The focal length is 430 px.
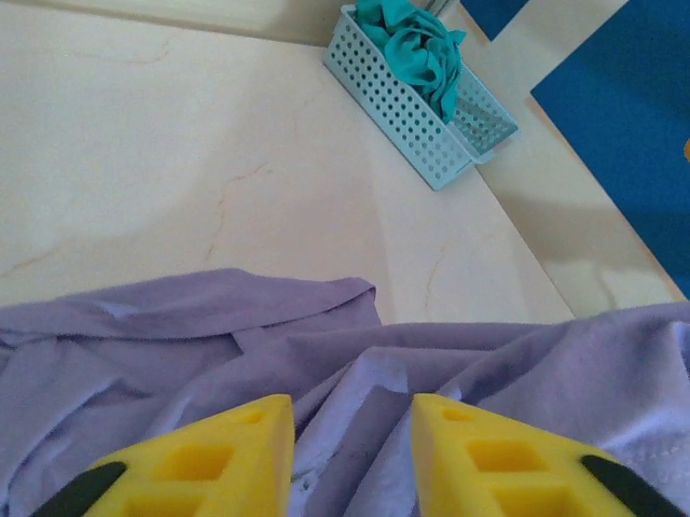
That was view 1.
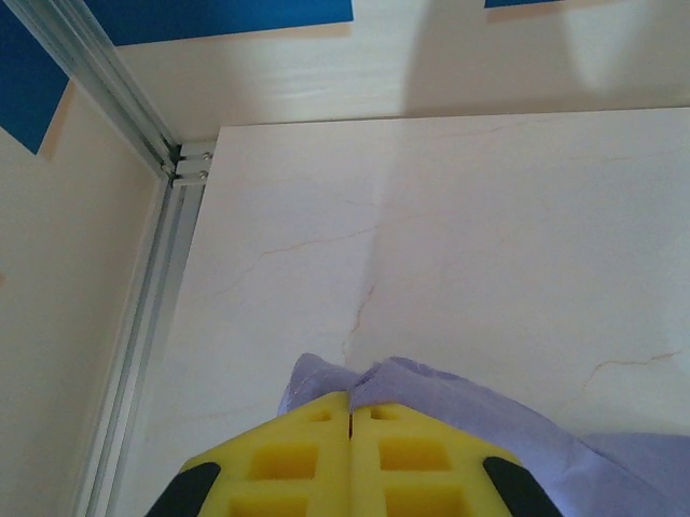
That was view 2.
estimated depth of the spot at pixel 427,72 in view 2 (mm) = 455
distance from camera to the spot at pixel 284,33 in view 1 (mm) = 633
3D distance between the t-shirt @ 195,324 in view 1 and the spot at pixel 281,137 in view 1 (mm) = 273
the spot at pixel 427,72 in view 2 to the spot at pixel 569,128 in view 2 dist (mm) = 173
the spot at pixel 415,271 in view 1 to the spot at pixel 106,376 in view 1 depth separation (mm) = 250
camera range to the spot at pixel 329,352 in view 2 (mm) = 394
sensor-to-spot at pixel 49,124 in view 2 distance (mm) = 390
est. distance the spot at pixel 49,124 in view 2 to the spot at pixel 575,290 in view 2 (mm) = 513
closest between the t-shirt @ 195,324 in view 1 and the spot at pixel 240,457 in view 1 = spot at pixel 240,457 in view 1
